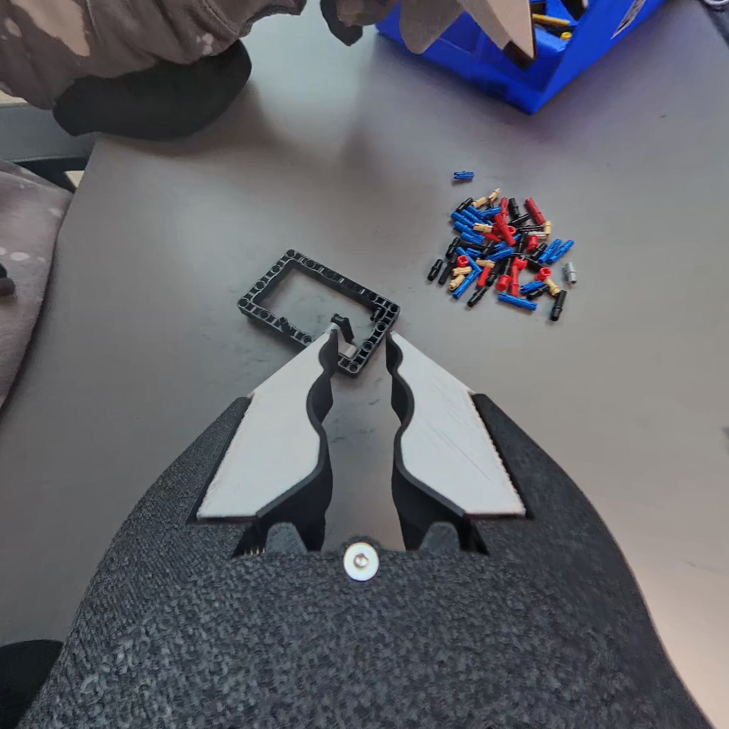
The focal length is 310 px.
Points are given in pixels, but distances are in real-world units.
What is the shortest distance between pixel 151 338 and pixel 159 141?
0.181 m

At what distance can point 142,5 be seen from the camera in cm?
21.5

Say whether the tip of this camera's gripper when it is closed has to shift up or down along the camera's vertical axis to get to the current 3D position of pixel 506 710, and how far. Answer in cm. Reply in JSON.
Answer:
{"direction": "down", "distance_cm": 5.7}

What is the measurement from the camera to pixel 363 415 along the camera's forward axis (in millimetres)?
178

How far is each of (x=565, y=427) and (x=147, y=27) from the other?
0.400 m

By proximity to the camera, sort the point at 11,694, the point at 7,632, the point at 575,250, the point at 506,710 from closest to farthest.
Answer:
the point at 506,710 → the point at 11,694 → the point at 7,632 → the point at 575,250

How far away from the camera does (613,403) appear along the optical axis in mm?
180

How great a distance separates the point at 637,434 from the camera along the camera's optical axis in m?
0.174

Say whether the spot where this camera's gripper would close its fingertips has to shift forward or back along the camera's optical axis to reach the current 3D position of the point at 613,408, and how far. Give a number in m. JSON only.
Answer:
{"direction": "forward", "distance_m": 0.027}

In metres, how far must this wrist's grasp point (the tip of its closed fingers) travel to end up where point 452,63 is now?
0.290

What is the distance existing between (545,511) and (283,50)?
42.4 centimetres

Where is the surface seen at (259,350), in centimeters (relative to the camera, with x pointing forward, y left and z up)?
(19.2, 6.6, 0.9)

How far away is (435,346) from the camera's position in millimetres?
193

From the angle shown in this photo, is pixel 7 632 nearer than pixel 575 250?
Yes

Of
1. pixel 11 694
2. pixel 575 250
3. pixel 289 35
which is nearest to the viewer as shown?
pixel 11 694

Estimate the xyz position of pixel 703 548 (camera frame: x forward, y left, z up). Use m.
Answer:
(0.155, -0.172, -0.093)

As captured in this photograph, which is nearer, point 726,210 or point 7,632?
point 7,632

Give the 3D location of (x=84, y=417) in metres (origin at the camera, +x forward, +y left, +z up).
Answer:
(0.177, 0.162, -0.031)

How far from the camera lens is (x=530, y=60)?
150mm

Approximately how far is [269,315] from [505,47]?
0.182 m

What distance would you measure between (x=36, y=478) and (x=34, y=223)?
17.2cm

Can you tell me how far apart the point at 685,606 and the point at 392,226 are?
0.268m

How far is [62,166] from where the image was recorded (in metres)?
0.334

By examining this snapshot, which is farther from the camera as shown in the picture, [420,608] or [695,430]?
[695,430]

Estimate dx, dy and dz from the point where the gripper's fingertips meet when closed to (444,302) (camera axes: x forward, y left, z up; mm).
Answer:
(51, -53, 27)

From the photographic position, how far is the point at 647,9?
296 mm

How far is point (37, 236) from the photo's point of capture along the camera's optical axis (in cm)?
20.8
